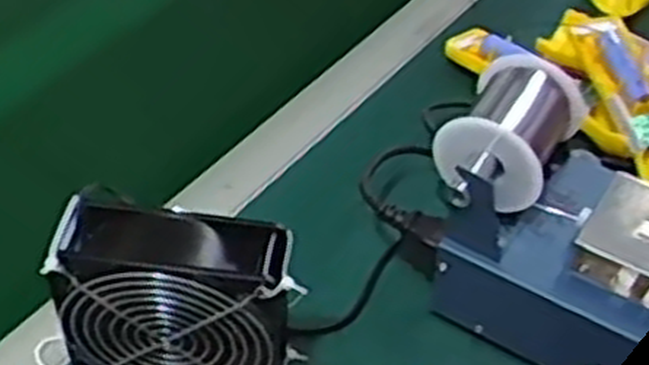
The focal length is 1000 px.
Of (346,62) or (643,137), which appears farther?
(346,62)

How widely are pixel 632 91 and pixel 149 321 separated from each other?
0.362 meters

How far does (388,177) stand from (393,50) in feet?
0.392

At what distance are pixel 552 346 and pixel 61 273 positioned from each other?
0.272m

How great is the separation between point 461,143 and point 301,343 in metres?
0.157

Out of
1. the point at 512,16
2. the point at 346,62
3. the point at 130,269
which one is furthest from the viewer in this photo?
the point at 512,16

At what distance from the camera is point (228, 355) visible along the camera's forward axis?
1.764 feet

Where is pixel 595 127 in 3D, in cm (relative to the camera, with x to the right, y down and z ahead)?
(18.8, -3.8, 68.8)

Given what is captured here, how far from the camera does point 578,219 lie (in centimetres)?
56.1

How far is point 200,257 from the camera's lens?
1.698 ft

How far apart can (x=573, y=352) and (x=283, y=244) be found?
0.578 ft

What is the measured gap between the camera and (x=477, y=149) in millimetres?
544

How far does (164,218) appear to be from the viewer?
1.707 ft

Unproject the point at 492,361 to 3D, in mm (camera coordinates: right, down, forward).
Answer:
(101, 107, 600)

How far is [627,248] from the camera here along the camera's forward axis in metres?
0.531

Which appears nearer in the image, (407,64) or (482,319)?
(482,319)

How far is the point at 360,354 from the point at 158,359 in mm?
121

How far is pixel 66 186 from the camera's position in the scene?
1157 mm

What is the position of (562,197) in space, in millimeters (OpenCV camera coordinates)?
(138, 9, 578)

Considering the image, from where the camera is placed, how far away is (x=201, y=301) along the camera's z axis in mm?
512

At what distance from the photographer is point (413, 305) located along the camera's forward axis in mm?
621

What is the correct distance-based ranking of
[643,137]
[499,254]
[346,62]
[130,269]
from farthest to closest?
1. [346,62]
2. [643,137]
3. [499,254]
4. [130,269]

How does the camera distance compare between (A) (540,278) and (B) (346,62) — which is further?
(B) (346,62)
